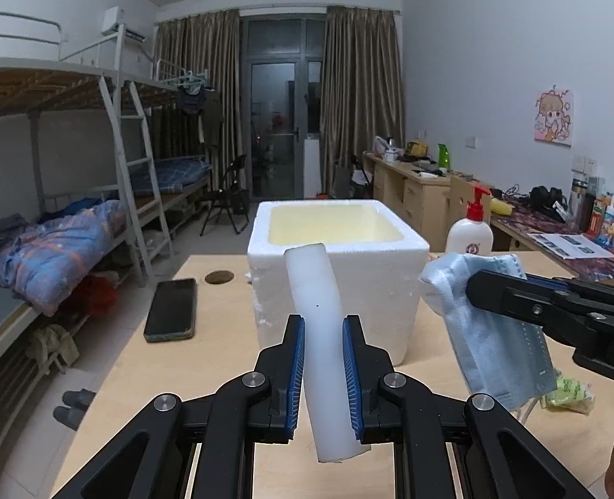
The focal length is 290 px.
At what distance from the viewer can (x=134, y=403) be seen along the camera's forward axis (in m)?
0.25

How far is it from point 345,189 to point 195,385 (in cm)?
306.7

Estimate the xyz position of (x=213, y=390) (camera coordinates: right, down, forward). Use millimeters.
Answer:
(-107, 157, 288)

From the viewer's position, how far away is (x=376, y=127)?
3.37 metres

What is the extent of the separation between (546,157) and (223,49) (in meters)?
3.59

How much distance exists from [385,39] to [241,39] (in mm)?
1841

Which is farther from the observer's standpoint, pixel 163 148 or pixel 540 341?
pixel 163 148

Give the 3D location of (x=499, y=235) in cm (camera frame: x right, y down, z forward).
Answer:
(72.7, -5.3, 92.9)

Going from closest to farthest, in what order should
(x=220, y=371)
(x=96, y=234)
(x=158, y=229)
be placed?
(x=220, y=371) → (x=96, y=234) → (x=158, y=229)

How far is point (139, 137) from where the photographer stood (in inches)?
120.95

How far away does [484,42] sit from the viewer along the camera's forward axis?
1.39 m

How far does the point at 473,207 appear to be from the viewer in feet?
1.26

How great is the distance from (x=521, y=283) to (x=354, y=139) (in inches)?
142.77

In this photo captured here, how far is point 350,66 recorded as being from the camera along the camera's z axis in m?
3.08

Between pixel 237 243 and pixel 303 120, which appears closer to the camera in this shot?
pixel 237 243

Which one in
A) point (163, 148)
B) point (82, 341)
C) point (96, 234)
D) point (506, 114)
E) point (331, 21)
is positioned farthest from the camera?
point (163, 148)

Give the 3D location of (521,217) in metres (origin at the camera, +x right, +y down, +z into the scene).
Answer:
(0.855, -0.127, 0.928)

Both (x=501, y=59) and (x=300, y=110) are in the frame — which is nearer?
(x=501, y=59)

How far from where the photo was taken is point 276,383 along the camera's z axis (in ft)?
0.27

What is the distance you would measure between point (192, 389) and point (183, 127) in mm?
3795

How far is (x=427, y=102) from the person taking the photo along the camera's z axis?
8.403 feet

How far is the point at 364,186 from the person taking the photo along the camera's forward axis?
117.58 inches

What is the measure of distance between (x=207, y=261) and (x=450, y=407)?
0.58 meters
